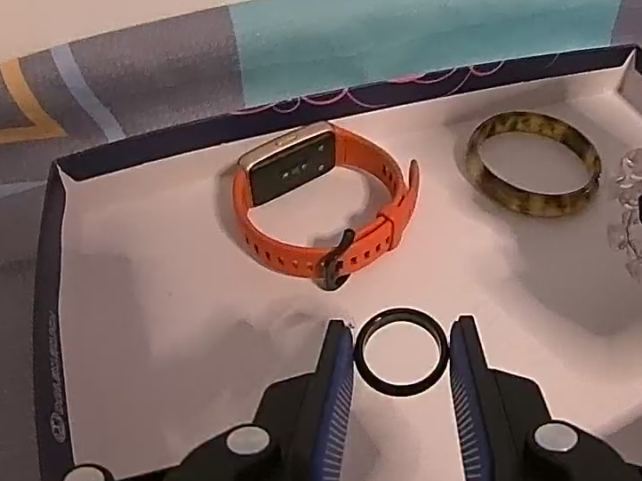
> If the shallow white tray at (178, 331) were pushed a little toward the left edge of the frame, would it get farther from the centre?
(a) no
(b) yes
(b) yes
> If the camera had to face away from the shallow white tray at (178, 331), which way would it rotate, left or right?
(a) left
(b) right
(b) right
